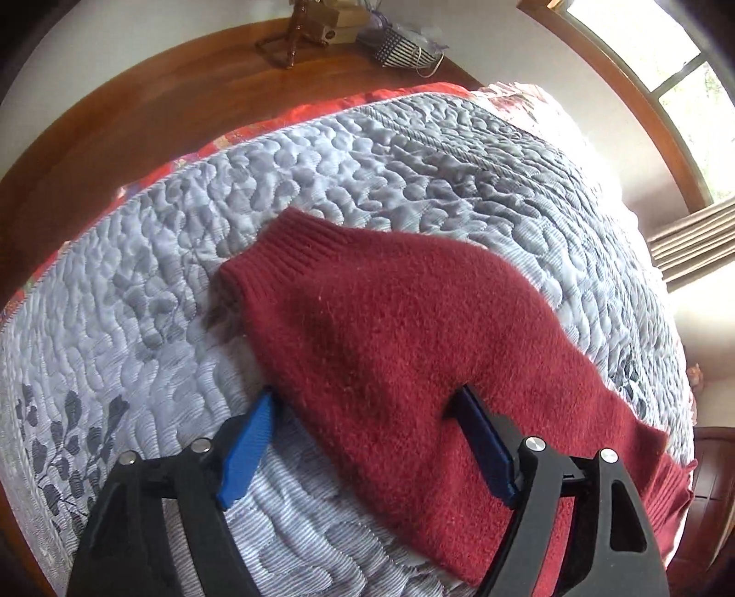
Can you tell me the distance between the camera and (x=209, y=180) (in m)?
0.186

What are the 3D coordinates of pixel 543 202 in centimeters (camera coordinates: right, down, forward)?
(12.3, -7.7, 15.9)

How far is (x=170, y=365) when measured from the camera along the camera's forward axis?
13.3 centimetres

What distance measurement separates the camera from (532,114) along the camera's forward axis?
58.5 centimetres

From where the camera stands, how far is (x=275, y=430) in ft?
0.330

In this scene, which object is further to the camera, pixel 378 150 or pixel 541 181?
pixel 378 150

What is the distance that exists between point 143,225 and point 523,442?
26.4 cm

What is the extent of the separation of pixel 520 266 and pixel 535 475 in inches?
4.29

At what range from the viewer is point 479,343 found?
0.366ft

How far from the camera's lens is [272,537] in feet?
0.263

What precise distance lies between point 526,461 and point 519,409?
4.8 cm

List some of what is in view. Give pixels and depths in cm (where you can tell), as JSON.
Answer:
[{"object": "window", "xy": [689, 92]}, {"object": "quilt", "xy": [138, 276], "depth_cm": 15.3}]

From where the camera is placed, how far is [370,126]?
0.246m

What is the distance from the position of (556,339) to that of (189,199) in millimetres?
265

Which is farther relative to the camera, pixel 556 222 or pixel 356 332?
pixel 556 222

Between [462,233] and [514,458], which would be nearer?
[514,458]

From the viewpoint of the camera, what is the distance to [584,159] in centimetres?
62.0

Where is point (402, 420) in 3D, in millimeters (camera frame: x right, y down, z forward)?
(13, 39, 96)
